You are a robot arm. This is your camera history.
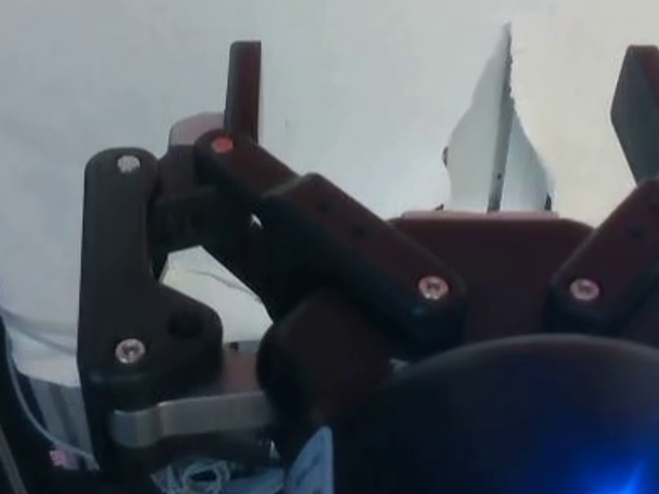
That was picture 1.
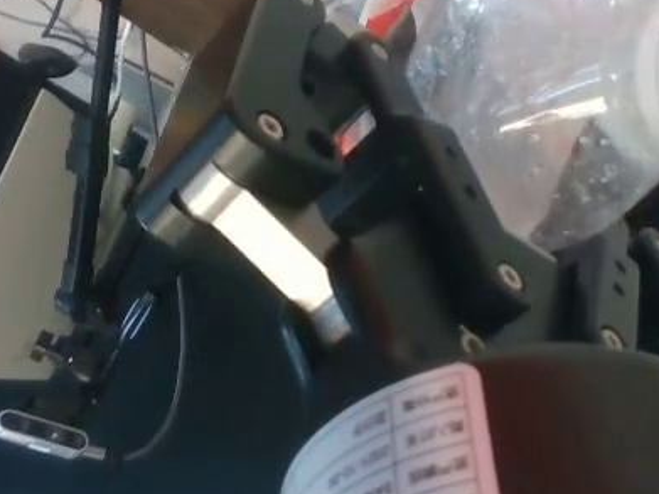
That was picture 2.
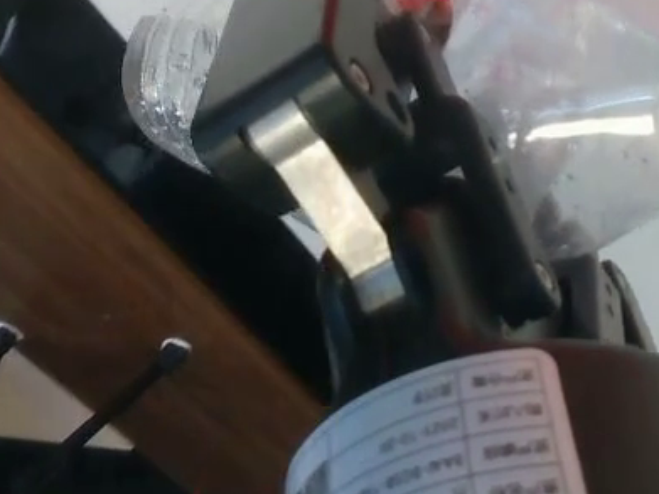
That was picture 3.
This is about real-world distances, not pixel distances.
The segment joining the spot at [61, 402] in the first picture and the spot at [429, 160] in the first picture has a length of 42 cm.
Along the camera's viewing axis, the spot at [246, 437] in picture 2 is 154 cm out.
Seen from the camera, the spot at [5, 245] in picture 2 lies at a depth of 128 cm.
